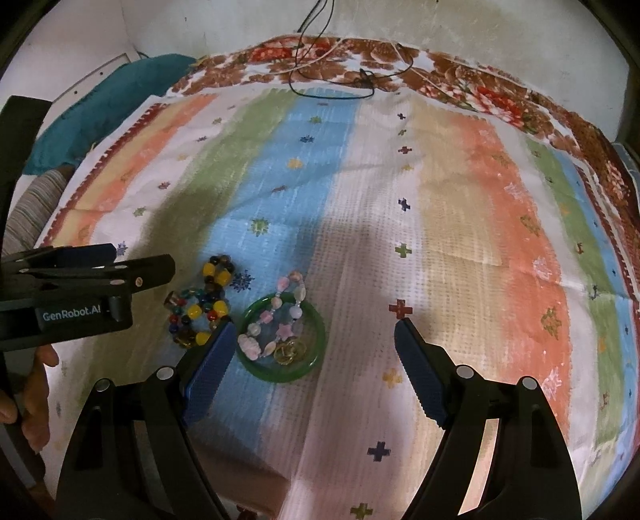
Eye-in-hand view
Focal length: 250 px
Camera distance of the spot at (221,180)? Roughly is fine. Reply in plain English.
Relative to the camera, the spot at (221,180) sits at a depth of 11 in.
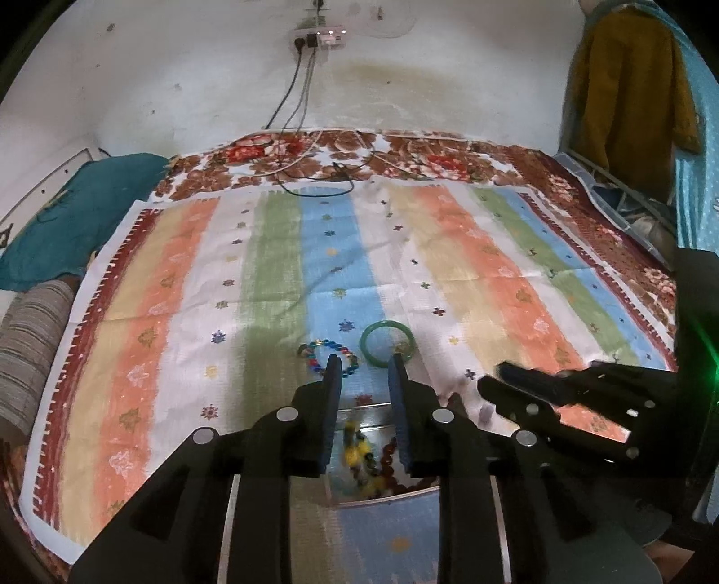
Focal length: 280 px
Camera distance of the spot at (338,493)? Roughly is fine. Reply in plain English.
Relative to the camera, the spot at (338,493) sits at a depth of 9 in.
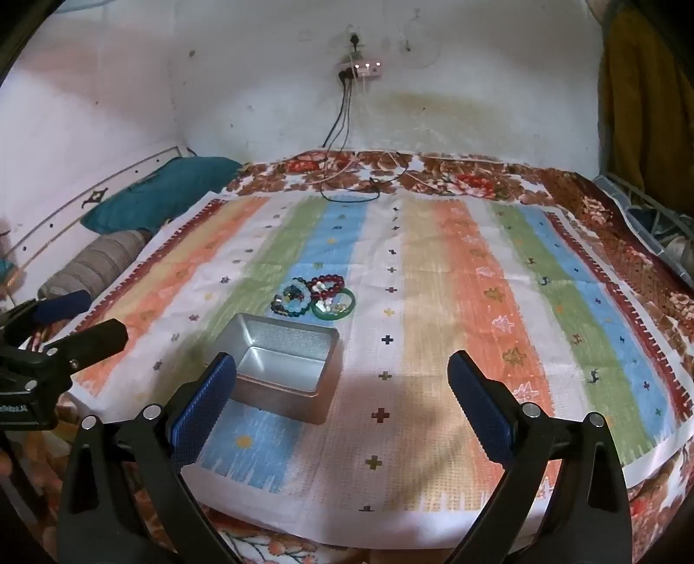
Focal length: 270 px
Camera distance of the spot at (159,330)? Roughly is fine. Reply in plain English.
Relative to the camera, the spot at (159,330) sits at a depth of 15 in.
